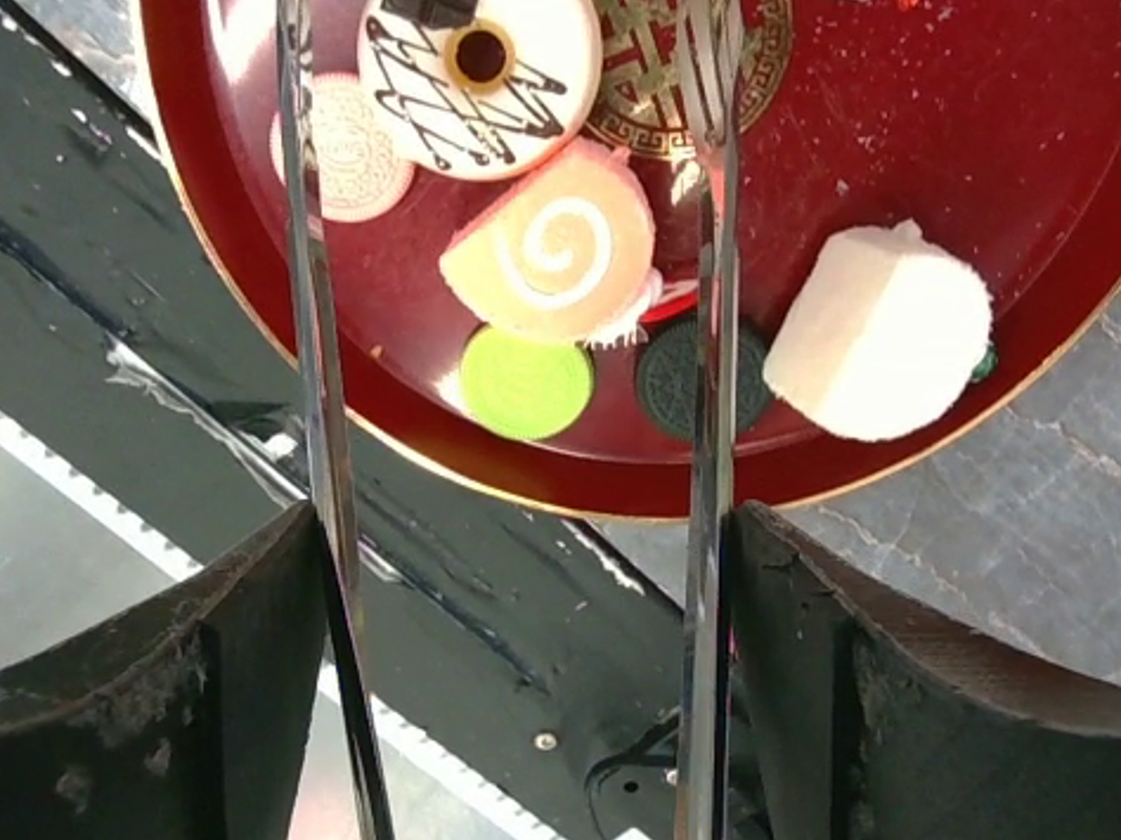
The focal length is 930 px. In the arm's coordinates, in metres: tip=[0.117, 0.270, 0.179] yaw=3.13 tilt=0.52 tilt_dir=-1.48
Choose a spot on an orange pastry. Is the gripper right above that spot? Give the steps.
Orange pastry: at (552, 266)
Going straight down, the gripper lands at: (552, 311)
Gap right in the picture ~ 0.000 m
Gap up in the picture ~ 0.013 m
Picture right, in the arm's axes = (cos(yaw), sin(yaw)) = (cos(3.13), sin(3.13)) = (-1.000, 0.012)
Picture up, in the arm's axes = (-sin(yaw), cos(yaw)) = (-0.012, -1.000)
Move = gap right * picture right + gap up * picture up = 0.000 * (-1.000, 0.012) + 0.013 * (-0.012, -1.000) = (0.000, -0.013) m
Target = tip + move = (0.117, 0.270) + (0.000, -0.013) = (0.117, 0.257) m
Length of the move = sqrt(0.000**2 + (-0.013)**2) = 0.013 m
Lined up (within 0.02 m)? 0.013 < 0.02, so yes
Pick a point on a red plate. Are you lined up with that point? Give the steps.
Red plate: at (1029, 112)
Going straight down, the gripper lands at: (552, 311)
Gap right in the picture ~ 0.142 m
Gap up in the picture ~ 0.054 m
Picture right, in the arm's axes = (cos(yaw), sin(yaw)) = (cos(3.13), sin(3.13)) = (-1.000, 0.012)
Picture up, in the arm's axes = (-sin(yaw), cos(yaw)) = (-0.012, -1.000)
Move = gap right * picture right + gap up * picture up = 0.142 * (-1.000, 0.012) + 0.054 * (-0.012, -1.000) = (-0.143, -0.052) m
Target = tip + move = (0.117, 0.270) + (-0.143, -0.052) = (-0.026, 0.218) m
Length of the move = sqrt((-0.143)**2 + (-0.052)**2) = 0.152 m
Lined up (within 0.02 m)? 0.152 >= 0.02, so no
